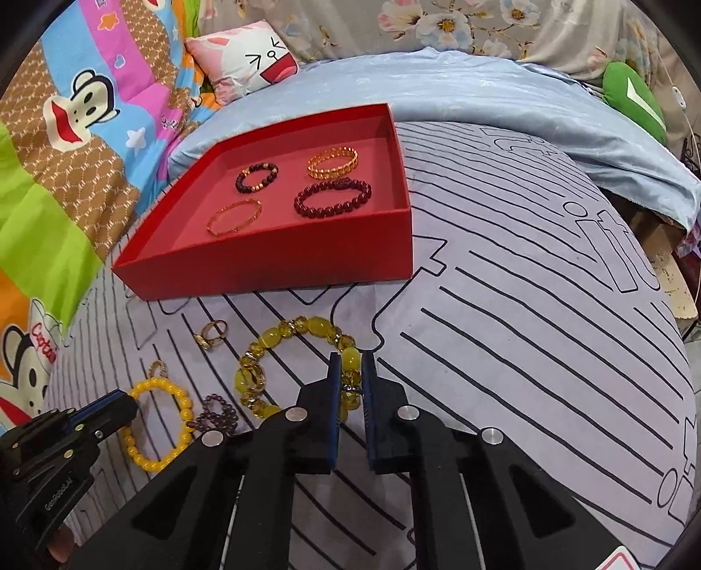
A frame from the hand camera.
Camera-wise, point (232, 370) or point (264, 181), which is closer? Answer: point (232, 370)
Assess if point (529, 309) is at a larger distance from the camera than point (314, 98). (yes/no) Answer: no
Estimate the camera's range to point (546, 216). Roughly is fine. Answer: around 17 centimeters
